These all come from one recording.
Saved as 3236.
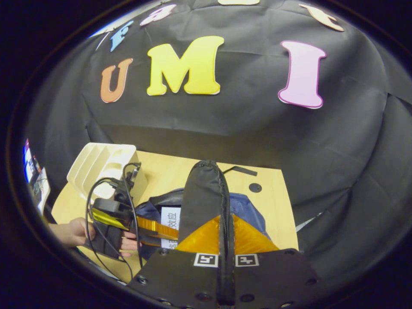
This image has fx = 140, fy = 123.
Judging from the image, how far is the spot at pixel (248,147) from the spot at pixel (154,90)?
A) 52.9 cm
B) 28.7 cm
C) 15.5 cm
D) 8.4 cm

A

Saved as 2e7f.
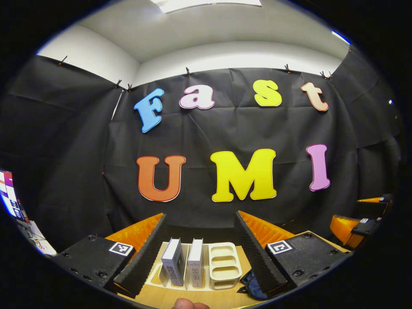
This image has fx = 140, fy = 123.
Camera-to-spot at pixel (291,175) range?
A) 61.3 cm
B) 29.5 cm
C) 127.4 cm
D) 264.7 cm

A

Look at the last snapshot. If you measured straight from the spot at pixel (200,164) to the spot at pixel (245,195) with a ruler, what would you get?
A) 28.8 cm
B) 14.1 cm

A

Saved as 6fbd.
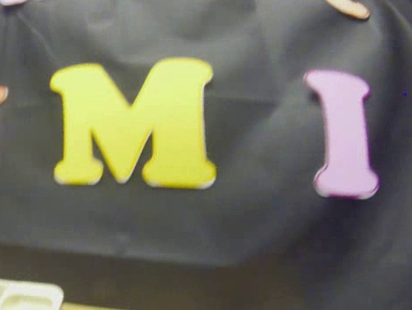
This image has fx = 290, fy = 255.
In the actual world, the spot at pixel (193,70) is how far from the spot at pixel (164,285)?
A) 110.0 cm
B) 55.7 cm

B

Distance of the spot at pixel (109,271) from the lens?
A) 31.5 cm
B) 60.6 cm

B

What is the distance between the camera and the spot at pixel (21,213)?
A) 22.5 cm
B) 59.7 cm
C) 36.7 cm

B

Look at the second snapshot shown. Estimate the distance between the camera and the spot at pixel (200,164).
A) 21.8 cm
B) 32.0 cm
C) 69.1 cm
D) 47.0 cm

C

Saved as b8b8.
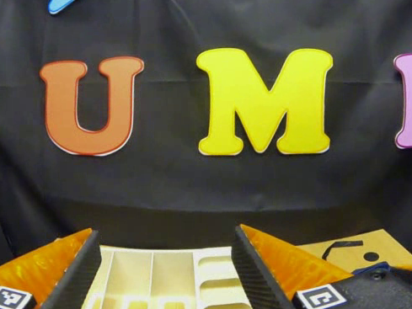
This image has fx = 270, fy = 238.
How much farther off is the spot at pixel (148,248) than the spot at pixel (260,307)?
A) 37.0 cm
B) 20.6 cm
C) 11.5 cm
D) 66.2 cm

D

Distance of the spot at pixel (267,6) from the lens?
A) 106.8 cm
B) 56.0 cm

B

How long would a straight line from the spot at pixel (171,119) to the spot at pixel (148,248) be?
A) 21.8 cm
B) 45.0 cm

B

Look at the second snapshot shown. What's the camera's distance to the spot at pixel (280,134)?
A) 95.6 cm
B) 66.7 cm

B

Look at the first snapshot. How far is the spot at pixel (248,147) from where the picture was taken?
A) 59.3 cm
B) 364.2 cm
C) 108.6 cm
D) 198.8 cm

A

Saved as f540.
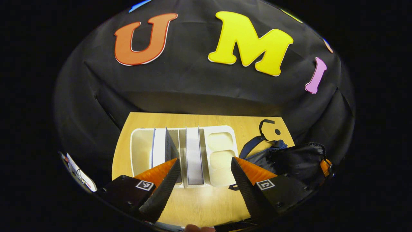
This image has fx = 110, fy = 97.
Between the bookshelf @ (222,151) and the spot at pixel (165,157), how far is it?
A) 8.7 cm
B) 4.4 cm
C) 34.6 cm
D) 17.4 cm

D

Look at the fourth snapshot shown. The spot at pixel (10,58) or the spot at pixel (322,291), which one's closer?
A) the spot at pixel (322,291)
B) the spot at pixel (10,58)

A

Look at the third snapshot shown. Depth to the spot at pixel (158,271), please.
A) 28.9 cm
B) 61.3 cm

B

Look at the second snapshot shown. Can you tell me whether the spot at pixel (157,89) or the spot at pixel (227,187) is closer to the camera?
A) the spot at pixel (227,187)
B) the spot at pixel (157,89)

A

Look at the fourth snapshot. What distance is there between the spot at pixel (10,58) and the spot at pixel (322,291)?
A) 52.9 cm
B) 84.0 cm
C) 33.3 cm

B

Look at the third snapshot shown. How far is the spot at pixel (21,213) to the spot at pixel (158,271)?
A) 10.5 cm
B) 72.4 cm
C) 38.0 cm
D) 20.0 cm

C

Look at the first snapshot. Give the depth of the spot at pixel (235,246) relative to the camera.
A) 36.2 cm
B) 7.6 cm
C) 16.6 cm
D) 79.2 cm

B

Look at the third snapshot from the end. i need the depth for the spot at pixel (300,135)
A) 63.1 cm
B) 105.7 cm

A

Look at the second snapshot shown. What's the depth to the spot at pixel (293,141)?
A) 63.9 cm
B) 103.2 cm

A

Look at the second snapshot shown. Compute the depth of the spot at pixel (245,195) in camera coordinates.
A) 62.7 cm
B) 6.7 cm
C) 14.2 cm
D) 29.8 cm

A

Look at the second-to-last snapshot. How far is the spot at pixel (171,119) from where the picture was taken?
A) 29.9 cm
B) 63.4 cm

B

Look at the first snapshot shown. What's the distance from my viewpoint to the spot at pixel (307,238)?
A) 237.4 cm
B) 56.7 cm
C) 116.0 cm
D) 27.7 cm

B

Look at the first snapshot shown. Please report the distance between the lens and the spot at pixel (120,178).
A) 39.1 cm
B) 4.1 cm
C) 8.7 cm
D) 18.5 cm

A

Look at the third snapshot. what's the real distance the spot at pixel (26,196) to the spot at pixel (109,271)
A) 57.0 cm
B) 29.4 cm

B

